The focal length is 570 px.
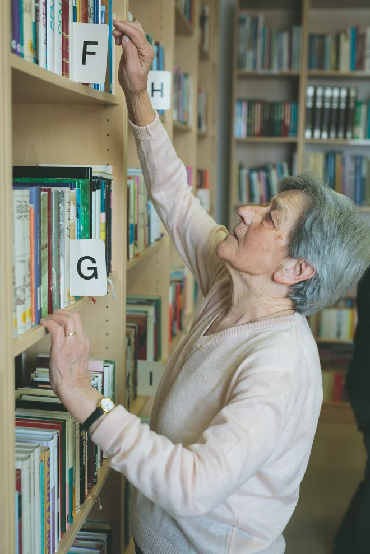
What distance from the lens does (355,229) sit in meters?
1.24

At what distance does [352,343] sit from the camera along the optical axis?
13.2 feet

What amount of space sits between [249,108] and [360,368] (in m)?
2.19

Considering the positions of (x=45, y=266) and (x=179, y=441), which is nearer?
(x=45, y=266)

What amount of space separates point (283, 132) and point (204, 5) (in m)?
0.97

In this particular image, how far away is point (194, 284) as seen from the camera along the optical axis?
337 centimetres

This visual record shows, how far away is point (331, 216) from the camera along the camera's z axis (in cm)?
123

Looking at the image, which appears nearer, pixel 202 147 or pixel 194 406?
pixel 194 406

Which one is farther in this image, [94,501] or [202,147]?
[202,147]

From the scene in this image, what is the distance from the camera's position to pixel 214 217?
4.12 m

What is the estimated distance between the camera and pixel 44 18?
97 centimetres

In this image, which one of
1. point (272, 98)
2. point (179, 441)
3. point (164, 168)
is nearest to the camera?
point (179, 441)

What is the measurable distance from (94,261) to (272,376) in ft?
1.38

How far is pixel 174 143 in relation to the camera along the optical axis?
2826mm

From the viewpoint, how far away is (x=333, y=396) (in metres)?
4.00

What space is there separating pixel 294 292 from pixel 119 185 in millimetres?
504

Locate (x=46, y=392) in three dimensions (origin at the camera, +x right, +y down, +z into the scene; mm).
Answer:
(-304, 254, 1256)

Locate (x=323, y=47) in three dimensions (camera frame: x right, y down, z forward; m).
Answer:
(0.91, -1.51, 3.77)

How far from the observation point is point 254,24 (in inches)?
149

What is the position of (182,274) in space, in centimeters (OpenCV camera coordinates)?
(-1, -1, 279)

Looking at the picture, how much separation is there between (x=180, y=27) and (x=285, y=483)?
2.17 metres

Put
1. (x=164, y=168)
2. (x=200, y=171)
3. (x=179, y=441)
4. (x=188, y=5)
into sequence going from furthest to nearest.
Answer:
1. (x=200, y=171)
2. (x=188, y=5)
3. (x=164, y=168)
4. (x=179, y=441)

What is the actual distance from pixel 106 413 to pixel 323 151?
139 inches
